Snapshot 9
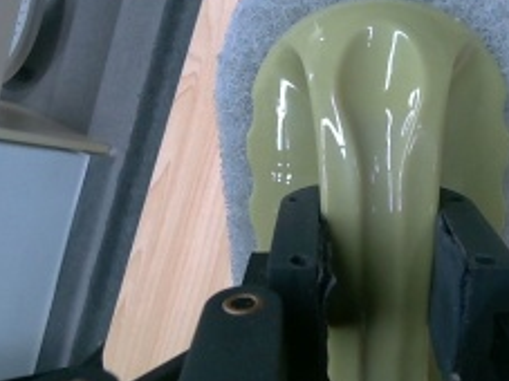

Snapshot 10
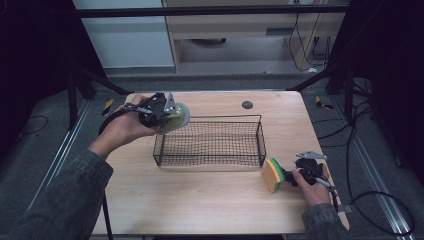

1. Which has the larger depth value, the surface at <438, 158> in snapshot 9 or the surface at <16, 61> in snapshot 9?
surface at <16, 61> in snapshot 9
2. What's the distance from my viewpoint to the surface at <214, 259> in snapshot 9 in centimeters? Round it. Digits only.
41
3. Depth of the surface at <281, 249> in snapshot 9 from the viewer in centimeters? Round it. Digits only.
8
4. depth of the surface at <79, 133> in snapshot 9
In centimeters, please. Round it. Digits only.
165
